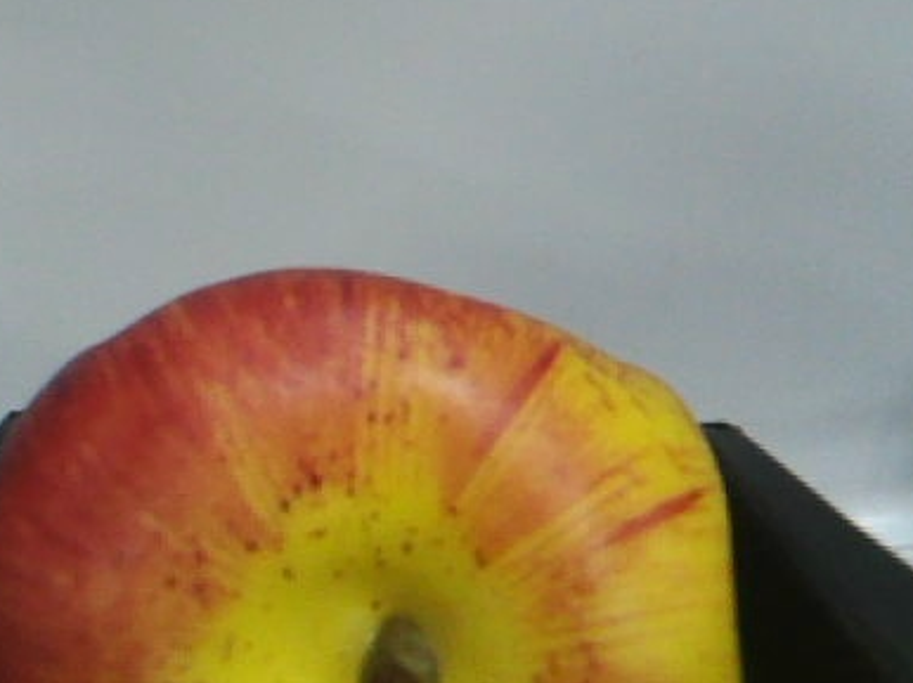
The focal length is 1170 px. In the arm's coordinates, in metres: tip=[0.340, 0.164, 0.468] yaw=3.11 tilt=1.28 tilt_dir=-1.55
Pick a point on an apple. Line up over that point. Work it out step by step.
Apple: pixel (355, 554)
Spot straight below the gripper: (374, 502)
Offset right in the image: about 0.002 m
Offset up in the image: about -0.025 m
Image right, in the arm's axes = (cos(yaw), sin(yaw)) = (cos(3.11), sin(3.11)) = (-1.000, 0.032)
Image up, in the arm's axes = (-sin(yaw), cos(yaw)) = (-0.032, -1.000)
Move = offset right * image right + offset up * image up = 0.002 * (-1.000, 0.032) + (-0.025) * (-0.032, -1.000) = (-0.001, 0.025) m
Goal = tip + move = (0.340, 0.164) + (-0.001, 0.025) = (0.339, 0.189) m
Distance to move = sqrt((-0.001)^2 + 0.025^2) = 0.025 m
Lined up before the move (within 0.02 m)? 0.025 >= 0.02, so no
